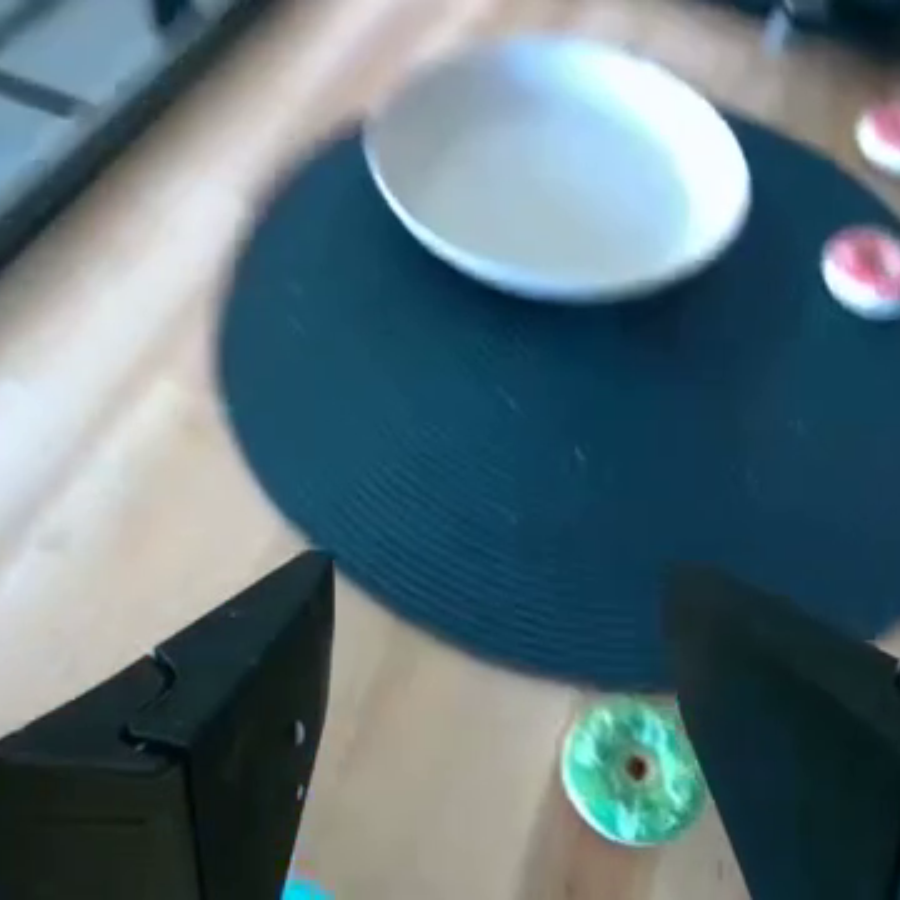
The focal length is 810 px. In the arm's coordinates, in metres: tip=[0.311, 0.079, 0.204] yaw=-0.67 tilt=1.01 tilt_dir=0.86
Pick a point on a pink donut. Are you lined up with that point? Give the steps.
Pink donut: pixel (866, 266)
Spot straight below the gripper: (435, 882)
Gap right in the image ≈ 0.220 m
Gap up in the image ≈ 0.280 m
Image right, in the arm's axes = (cos(yaw), sin(yaw)) = (cos(-0.67), sin(-0.67)) = (0.784, -0.621)
Image up, in the arm's axes = (-sin(yaw), cos(yaw)) = (0.621, 0.784)
Move = gap right · image right + gap up · image up = 0.220 · (0.784, -0.621) + 0.280 · (0.621, 0.784) = (0.346, 0.083) m
Target = tip + move = (0.311, 0.079) + (0.346, 0.083) = (0.657, 0.162) m
Distance to move = √(0.346² + 0.083²) = 0.356 m
Lined up (within 0.02 m)? 0.356 ≥ 0.02, so no
